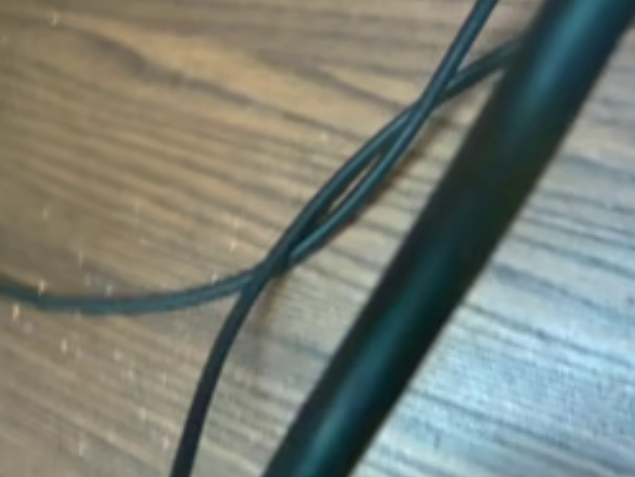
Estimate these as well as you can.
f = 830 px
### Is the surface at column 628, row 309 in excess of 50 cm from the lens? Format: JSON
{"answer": false}

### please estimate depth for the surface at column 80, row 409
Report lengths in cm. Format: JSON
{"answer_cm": 22.1}

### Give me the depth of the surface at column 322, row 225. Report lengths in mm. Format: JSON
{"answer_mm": 219}

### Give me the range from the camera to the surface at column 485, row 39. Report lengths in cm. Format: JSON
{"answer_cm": 22.4}

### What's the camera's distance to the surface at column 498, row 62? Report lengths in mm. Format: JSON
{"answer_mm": 221}

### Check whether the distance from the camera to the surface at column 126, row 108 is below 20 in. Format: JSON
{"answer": true}

